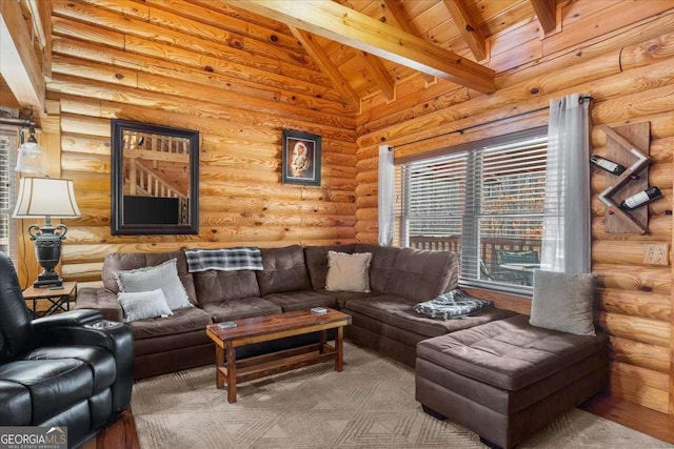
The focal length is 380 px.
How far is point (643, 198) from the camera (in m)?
2.54
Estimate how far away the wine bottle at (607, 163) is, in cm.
269.5
